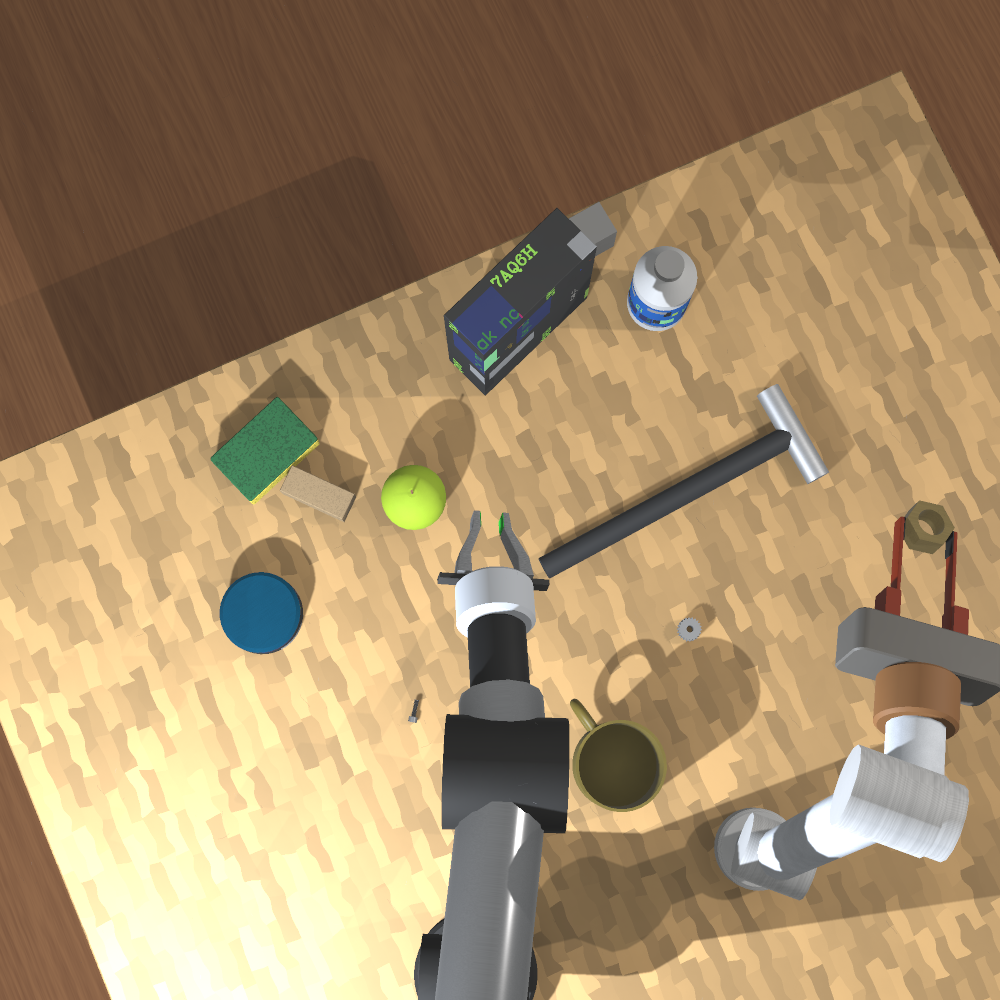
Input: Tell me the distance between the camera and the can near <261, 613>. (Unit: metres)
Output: The can near <261, 613> appears at a camera distance of 1.74 m.
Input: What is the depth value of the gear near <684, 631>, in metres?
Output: The gear near <684, 631> lies at roughly 1.76 m from the camera.
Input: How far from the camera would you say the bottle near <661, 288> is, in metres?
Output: Measured from the camera, the bottle near <661, 288> is 1.71 m away.
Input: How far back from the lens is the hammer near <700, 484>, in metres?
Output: Looking through the camera, the hammer near <700, 484> is about 1.77 m away.
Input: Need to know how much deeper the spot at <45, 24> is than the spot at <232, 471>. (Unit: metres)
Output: The additional distance from the camera to the spot at <45, 24>, beyond the spot at <232, 471>, is 0.98 m.
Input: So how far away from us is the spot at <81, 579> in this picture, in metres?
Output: The spot at <81, 579> lies at roughly 1.78 m from the camera.
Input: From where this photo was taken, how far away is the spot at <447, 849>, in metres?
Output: The distance from the camera to the spot at <447, 849> is 1.74 m.
